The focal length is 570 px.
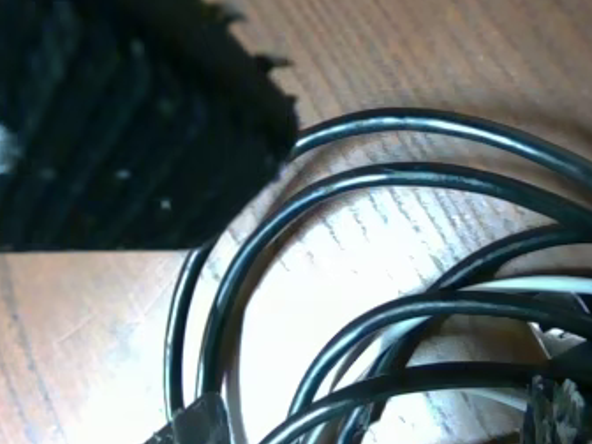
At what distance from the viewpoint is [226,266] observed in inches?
5.92

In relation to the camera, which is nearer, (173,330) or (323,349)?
(323,349)

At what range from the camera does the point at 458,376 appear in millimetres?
107

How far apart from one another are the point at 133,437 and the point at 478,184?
12.2 centimetres

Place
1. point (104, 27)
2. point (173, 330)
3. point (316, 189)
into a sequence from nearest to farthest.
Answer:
point (104, 27) < point (316, 189) < point (173, 330)

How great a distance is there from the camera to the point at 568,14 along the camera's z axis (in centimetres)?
10.8

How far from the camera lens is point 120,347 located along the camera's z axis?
0.170m

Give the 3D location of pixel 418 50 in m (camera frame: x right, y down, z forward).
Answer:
(0.027, -0.038, 0.124)

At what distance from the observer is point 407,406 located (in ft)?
0.417

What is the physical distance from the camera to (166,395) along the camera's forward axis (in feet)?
0.516

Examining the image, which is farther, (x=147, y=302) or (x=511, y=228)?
(x=147, y=302)

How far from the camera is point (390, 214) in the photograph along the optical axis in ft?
0.420

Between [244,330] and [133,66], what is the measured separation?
4.82 inches

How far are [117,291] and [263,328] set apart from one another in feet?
0.162

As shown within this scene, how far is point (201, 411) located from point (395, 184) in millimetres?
62

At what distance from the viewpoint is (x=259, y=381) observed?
0.147 metres

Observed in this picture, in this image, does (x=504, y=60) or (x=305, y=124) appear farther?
(x=305, y=124)

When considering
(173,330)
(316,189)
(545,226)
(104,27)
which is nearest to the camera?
(104,27)

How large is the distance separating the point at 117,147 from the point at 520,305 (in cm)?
8.7

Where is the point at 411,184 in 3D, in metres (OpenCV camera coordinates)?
(0.025, -0.008, 0.121)

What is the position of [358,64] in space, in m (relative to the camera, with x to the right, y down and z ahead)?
(0.015, -0.036, 0.131)

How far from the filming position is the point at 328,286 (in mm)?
136
